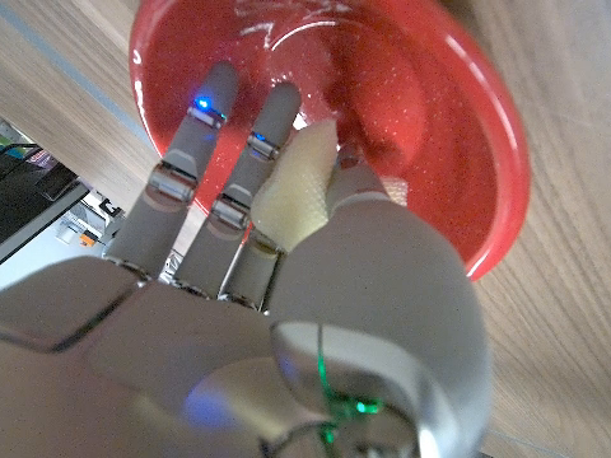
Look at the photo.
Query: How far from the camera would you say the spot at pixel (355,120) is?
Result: 0.143 meters
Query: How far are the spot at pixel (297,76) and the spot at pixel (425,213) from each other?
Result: 0.086 meters
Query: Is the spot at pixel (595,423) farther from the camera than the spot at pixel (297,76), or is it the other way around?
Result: the spot at pixel (595,423)
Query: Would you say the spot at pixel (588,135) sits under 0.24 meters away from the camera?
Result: yes
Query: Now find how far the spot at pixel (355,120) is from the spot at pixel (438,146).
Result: 0.040 meters
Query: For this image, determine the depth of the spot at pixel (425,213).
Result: 0.139 meters
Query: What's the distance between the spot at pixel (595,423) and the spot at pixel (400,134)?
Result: 0.351 meters
